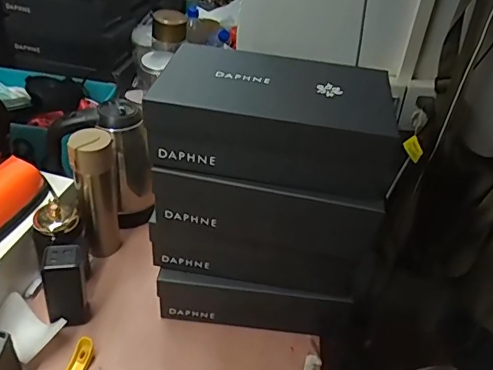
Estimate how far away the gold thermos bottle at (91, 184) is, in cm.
82.8
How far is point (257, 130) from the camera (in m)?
0.595
